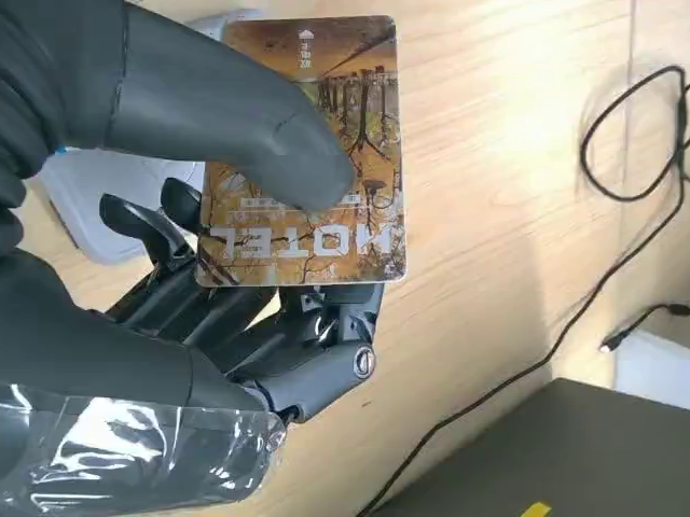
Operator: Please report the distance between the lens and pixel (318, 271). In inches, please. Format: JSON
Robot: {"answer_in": 4.7}
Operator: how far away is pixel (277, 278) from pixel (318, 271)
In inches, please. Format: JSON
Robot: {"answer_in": 0.4}
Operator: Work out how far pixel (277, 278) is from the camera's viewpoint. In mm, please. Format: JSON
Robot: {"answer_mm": 120}
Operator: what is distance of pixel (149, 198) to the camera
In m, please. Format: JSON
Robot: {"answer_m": 0.242}
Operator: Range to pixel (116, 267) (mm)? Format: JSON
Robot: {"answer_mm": 249}
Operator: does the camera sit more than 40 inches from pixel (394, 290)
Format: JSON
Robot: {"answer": false}
